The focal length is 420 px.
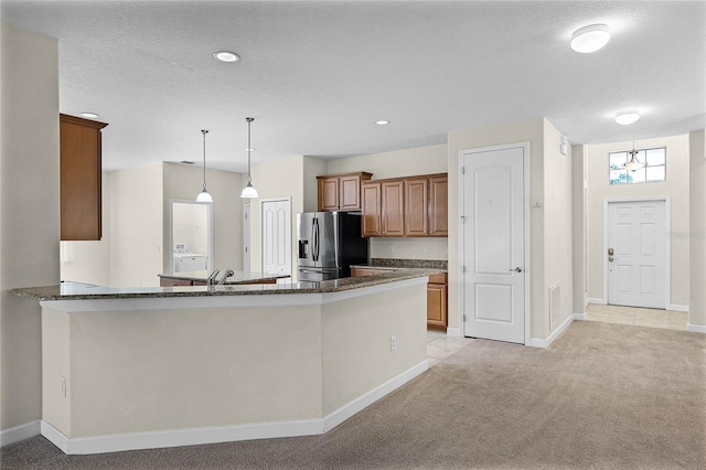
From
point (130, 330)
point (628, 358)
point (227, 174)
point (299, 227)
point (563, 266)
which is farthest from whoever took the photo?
point (227, 174)

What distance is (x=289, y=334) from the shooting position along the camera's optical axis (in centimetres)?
268

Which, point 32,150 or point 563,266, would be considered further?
point 563,266

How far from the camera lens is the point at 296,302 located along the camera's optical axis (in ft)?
8.76

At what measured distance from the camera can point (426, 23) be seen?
8.39 ft

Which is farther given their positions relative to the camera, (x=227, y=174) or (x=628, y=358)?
(x=227, y=174)

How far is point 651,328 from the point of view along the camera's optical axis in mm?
5746

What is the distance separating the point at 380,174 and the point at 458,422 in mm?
4552

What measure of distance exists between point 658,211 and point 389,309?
20.1 ft

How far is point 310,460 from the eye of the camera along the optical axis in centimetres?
235

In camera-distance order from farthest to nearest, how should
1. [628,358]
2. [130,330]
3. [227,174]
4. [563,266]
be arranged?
1. [227,174]
2. [563,266]
3. [628,358]
4. [130,330]

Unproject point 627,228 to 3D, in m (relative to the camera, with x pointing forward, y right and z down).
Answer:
(7.39, 4.85, -0.11)

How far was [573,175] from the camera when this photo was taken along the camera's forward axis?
6309mm

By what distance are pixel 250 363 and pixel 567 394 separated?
2533mm

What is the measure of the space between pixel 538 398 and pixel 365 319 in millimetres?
1518

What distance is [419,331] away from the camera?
3.90 m

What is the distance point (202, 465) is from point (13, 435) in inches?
51.4

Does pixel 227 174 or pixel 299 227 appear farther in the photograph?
pixel 227 174

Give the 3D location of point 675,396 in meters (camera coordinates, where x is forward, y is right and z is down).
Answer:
(3.32, 2.56, 1.28)

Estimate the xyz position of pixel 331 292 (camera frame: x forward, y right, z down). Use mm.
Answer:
(2744, -141, 380)

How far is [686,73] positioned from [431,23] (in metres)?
2.41

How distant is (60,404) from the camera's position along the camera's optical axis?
8.30 feet

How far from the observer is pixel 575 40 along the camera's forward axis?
2.70 metres
